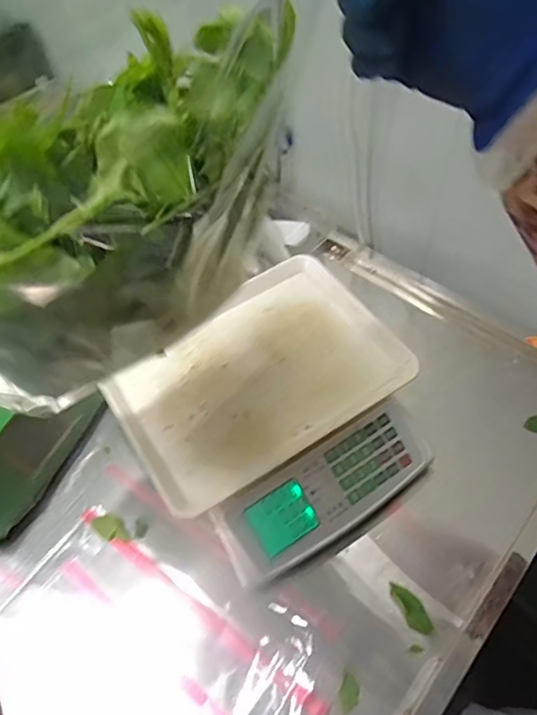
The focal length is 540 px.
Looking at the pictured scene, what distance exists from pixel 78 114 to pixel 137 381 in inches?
13.43

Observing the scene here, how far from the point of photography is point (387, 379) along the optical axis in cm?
55.0

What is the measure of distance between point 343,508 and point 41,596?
1.004ft

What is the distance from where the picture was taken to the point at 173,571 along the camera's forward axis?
1.768 ft

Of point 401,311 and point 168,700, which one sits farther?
point 401,311

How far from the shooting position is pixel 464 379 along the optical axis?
66.5 centimetres

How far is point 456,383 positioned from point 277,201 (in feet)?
1.151

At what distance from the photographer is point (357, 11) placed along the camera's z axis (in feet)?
0.757

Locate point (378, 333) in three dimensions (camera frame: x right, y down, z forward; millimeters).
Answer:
(118, -25, 581)

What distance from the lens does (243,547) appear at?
50.2 centimetres

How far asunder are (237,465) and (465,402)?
1.039ft

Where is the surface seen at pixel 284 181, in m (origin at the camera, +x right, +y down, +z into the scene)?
(0.023, -0.244, 0.754)

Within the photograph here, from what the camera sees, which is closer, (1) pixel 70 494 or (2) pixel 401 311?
(1) pixel 70 494

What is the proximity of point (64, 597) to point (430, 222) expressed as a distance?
1.947 ft

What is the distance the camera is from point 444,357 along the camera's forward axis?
0.672 meters

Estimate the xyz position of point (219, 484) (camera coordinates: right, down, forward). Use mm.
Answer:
(-45, 118, 502)

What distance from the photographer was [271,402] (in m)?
0.548

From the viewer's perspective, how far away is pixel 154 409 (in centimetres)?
54.6

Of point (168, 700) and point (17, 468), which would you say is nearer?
point (168, 700)

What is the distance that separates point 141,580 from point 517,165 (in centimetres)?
48.5

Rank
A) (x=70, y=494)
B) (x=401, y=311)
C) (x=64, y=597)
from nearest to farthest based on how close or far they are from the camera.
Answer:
(x=64, y=597) → (x=70, y=494) → (x=401, y=311)

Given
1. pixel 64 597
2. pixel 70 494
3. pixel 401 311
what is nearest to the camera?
pixel 64 597

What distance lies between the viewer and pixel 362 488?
1.766 ft
